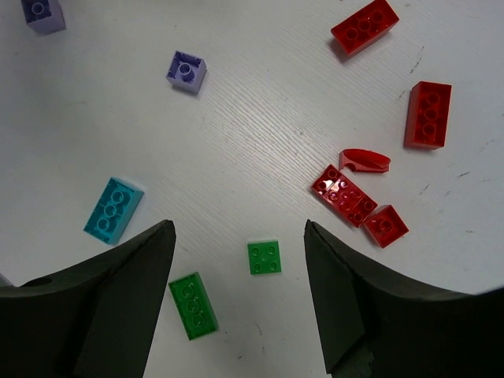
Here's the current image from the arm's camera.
Q: How far is the small green brick at 193,305 displaced sideways from the gripper fingers? A rough figure will do. Say it as you would aloud.
A: Left: fifty-six millimetres
Q: Say whether the small red lego at 429,98 is less than 100 millimetres from the pincer tips. (yes/no)
A: No
Q: I need the approach-axis distance from the fingertips to the small green brick at 193,305. A rough figure will do. Say it as you would aloud.
A: Thirty-two millimetres
